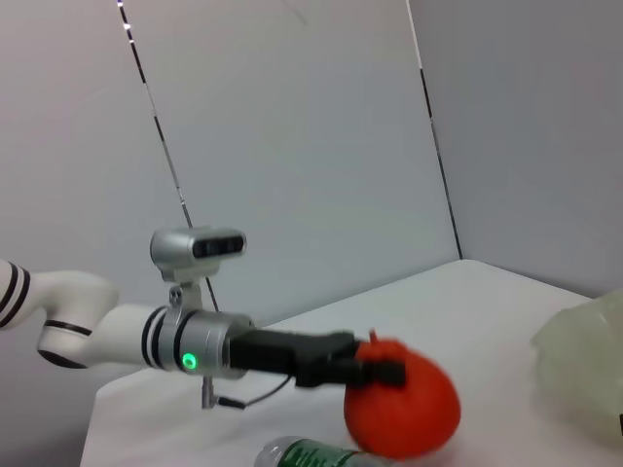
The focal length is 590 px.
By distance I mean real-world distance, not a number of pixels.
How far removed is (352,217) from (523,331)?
339 millimetres

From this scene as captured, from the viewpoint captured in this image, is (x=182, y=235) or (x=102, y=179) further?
(x=102, y=179)

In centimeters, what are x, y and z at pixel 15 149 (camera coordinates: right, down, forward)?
(-39.1, -11.1, 76.9)

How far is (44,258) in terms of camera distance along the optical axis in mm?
804

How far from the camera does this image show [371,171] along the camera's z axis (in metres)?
0.923

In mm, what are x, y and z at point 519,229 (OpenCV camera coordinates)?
(278, -8, 817)

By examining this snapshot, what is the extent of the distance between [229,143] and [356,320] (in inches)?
12.34

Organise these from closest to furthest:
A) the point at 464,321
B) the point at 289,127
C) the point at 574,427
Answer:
the point at 574,427, the point at 464,321, the point at 289,127

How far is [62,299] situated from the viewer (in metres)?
0.537

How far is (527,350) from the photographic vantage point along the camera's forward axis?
2.066 feet

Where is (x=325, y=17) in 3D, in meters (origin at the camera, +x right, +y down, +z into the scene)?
(0.011, -0.315, 0.861)

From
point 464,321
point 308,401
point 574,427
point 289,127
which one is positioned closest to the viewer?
point 574,427

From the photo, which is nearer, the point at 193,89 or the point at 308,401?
the point at 308,401

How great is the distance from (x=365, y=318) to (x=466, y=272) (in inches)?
7.54

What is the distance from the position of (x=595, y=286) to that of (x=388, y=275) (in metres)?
0.333

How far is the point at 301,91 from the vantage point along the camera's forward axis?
0.868 meters

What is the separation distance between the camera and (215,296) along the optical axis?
0.887 metres

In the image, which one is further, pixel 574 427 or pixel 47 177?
pixel 47 177

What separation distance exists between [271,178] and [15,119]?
344 mm

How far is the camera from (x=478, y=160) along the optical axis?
2.805ft

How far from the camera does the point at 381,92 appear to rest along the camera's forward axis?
2.969 ft

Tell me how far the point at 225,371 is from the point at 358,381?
0.126 meters

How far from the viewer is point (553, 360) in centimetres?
51.1
